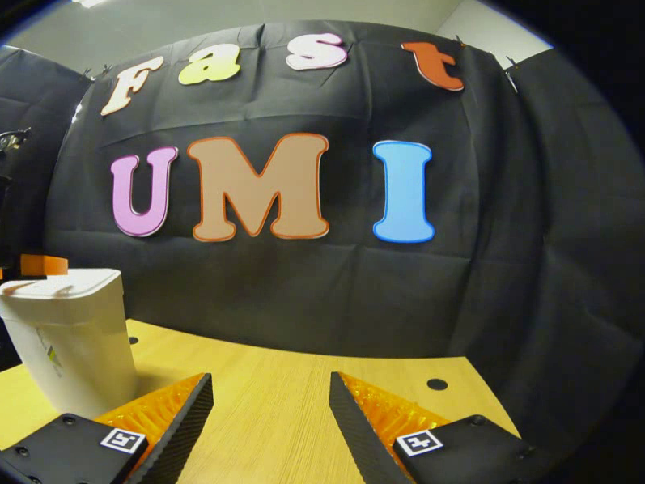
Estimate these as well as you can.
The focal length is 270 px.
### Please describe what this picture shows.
The picture shows two gripper fingers above a light wooden table, with a white container on the left and colorful letters reading "Fast UMI" on a black cloth backdrop.

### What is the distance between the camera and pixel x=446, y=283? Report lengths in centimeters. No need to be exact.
64 cm

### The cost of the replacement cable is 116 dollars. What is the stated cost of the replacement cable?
The replacement cable costs 116 dollars.

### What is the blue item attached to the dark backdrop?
The letter I.

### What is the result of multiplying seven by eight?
Seven multiplied by eight equals fifty-six.

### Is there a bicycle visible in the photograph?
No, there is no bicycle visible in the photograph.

